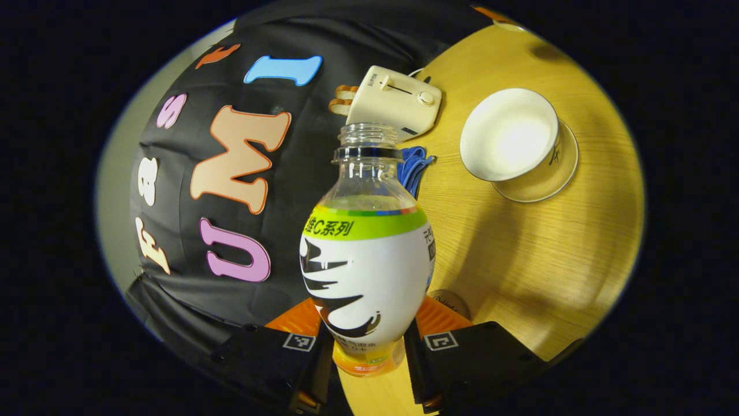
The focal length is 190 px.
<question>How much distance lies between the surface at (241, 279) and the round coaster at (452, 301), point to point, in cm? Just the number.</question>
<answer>78.5</answer>
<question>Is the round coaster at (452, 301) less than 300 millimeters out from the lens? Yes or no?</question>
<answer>yes</answer>
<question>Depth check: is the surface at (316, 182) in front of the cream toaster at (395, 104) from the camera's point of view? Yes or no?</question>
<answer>no</answer>
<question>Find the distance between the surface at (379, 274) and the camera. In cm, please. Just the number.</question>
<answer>6.5</answer>
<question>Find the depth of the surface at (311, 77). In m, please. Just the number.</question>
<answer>0.511</answer>
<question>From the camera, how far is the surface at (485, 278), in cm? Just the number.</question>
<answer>14.5</answer>
